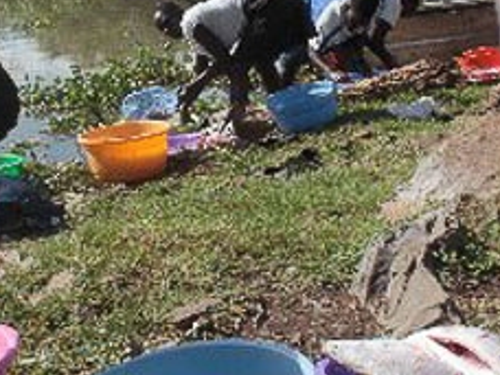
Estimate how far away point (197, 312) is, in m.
3.850
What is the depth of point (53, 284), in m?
4.480
